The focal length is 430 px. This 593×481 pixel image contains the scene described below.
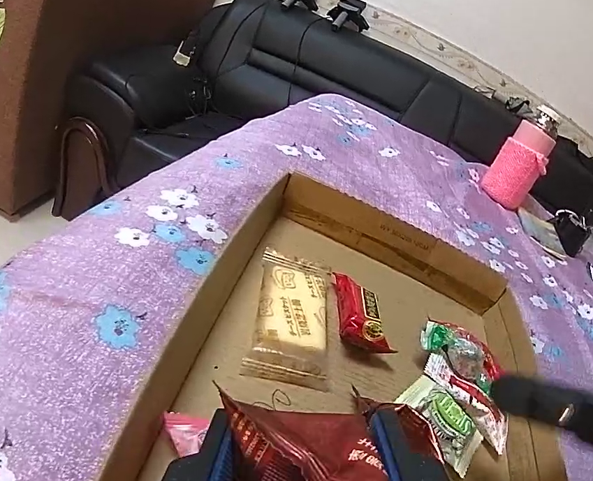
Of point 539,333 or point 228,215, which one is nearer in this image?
point 228,215

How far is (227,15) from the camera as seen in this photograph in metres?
1.533

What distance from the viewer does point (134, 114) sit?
1.159 metres

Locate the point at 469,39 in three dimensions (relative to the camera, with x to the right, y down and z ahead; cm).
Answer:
(70.4, -87.1, 156.3)

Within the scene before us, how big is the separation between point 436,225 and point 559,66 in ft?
5.285

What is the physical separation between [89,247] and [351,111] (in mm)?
552

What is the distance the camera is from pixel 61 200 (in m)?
1.346

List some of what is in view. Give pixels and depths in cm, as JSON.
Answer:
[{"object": "cardboard tray", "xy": [455, 267], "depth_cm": 33.2}, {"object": "dark red snack packet", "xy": [311, 461], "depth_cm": 9.6}]

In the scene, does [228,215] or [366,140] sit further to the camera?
[366,140]

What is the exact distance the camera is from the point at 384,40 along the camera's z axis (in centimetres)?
166.1

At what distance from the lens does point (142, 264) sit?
0.741 ft

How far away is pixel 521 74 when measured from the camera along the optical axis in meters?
1.560

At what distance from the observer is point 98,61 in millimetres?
1176

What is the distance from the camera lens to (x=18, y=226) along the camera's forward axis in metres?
1.234

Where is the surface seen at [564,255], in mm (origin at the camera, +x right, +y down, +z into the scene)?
(425, 10, 591)

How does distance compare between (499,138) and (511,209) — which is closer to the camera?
(511,209)

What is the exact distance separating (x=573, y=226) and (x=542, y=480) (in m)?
0.590

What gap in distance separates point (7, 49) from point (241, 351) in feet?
4.140
